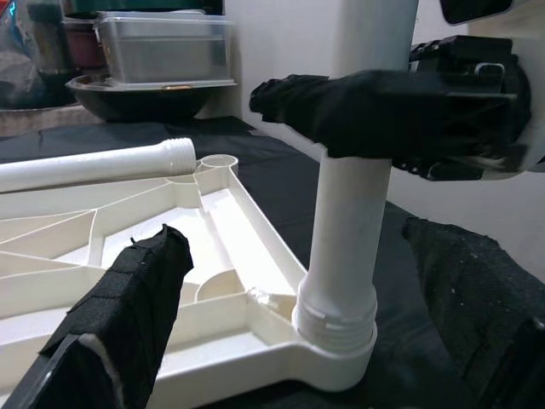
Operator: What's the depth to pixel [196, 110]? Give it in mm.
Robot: 839 mm
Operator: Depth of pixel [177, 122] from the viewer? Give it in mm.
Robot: 810 mm
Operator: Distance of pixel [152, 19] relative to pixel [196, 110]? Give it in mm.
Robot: 211 mm
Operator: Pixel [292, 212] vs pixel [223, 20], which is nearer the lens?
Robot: pixel [292, 212]
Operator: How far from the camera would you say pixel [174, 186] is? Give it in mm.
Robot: 420 mm
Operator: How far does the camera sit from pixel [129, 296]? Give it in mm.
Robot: 69 mm
